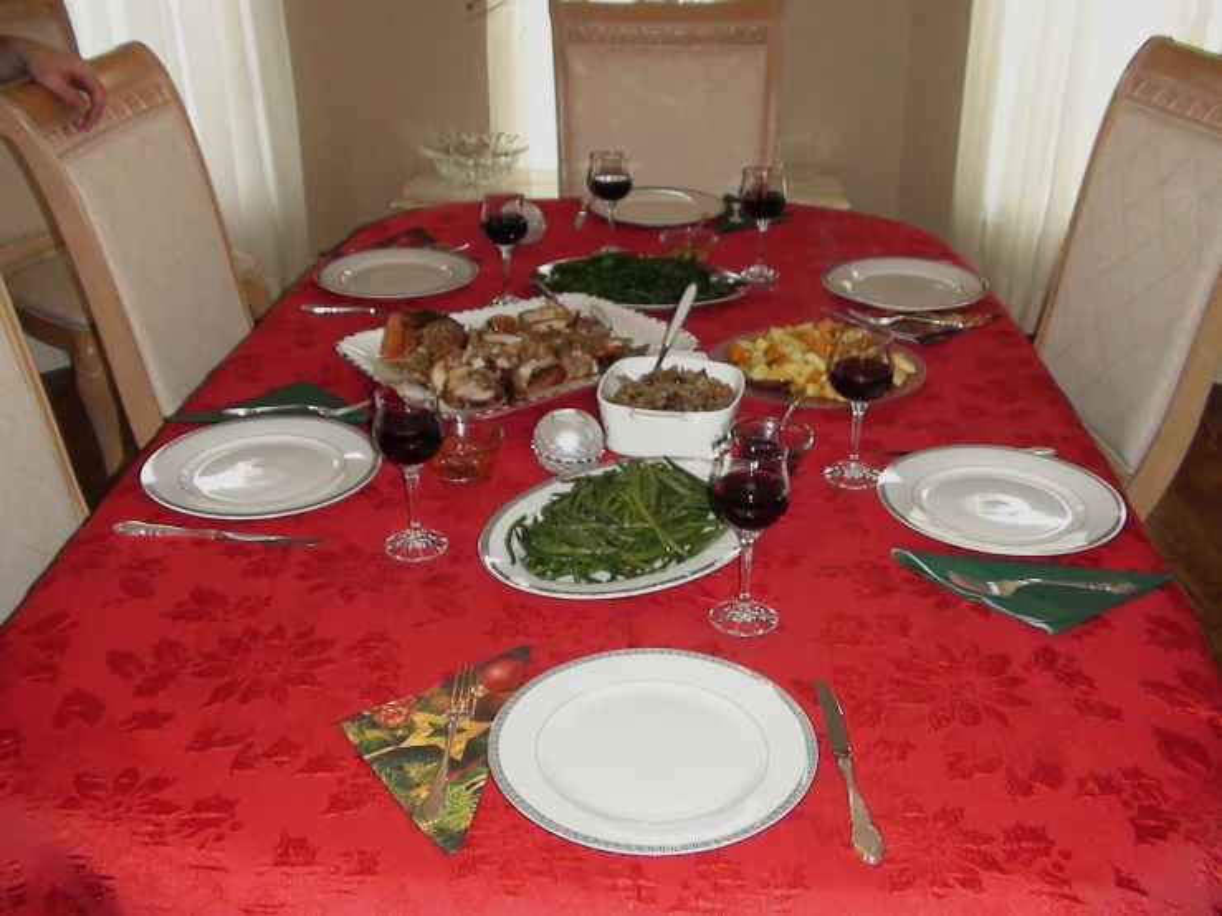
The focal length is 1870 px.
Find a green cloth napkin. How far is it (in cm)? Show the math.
Pixel: (1034, 599)
Opposite edges: (892, 553), (1163, 582)
Size in pixels = sqrt((1163 - 892)^2 + (582 - 553)^2) = 273 px
True size: about 26.8 cm
Depth = focal length * true size / size in pixels = 1870 * 26.8 / 273 = 183.6 cm
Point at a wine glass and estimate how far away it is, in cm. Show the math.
Pixel: (748, 516)
Opposite edges: (741, 635), (754, 435)
Size in pixels = sqrt((754 - 741)^2 + (635 - 435)^2) = 200 px
True size: about 19.1 cm
Depth = focal length * true size / size in pixels = 1870 * 19.1 / 200 = 178.6 cm
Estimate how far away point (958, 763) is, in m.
1.64
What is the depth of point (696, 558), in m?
1.90
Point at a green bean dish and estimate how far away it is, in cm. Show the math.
Pixel: (617, 524)
Opposite edges: (508, 551), (708, 503)
Size in pixels = sqrt((708 - 508)^2 + (551 - 503)^2) = 206 px
True size: about 21.1 cm
Depth = focal length * true size / size in pixels = 1870 * 21.1 / 206 = 191.5 cm
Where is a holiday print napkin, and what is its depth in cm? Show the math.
Pixel: (424, 741)
Opposite edges: (396, 799), (520, 645)
Size in pixels = sqrt((520 - 396)^2 + (799 - 645)^2) = 198 px
True size: about 17.5 cm
Depth = focal length * true size / size in pixels = 1870 * 17.5 / 198 = 165.3 cm
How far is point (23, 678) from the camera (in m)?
1.75
